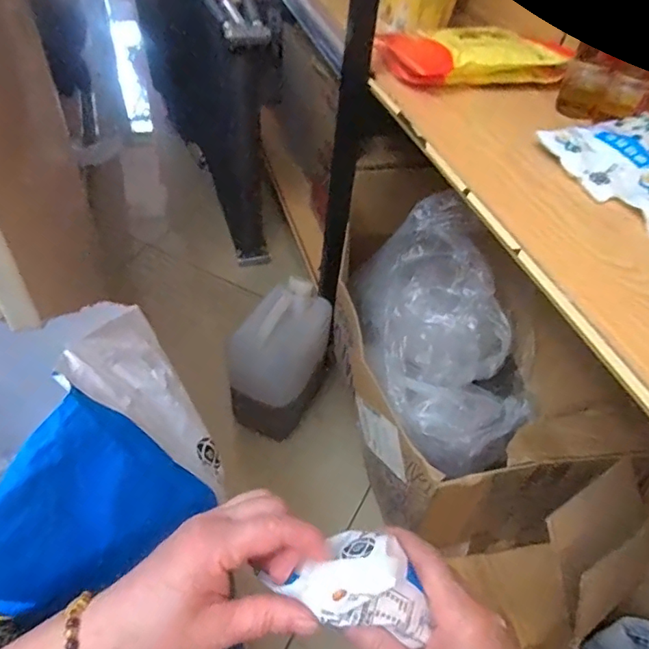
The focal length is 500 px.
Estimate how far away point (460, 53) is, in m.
0.665
